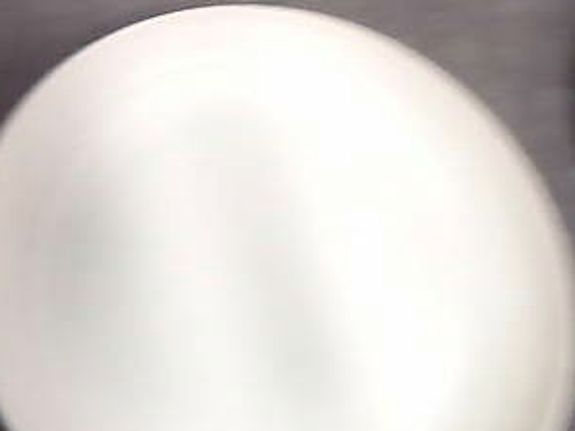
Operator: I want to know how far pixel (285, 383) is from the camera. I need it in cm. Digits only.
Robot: 29.6
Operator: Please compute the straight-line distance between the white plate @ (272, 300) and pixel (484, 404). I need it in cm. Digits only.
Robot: 8.3
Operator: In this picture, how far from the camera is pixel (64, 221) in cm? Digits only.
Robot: 29.6
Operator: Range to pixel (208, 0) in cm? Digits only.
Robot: 35.4
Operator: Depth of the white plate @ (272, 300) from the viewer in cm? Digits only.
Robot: 30.8
